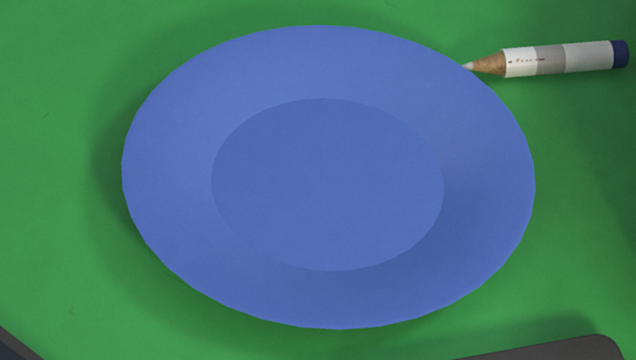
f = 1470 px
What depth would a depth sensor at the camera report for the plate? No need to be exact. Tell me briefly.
The distance from the camera to the plate is 78 centimeters.

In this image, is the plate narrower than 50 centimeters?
yes

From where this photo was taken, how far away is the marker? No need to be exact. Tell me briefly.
The camera is separated from the marker by 83 centimeters.

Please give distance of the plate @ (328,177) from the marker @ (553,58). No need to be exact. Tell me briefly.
The vector from the plate @ (328,177) to the marker @ (553,58) has a length of 16 centimeters.

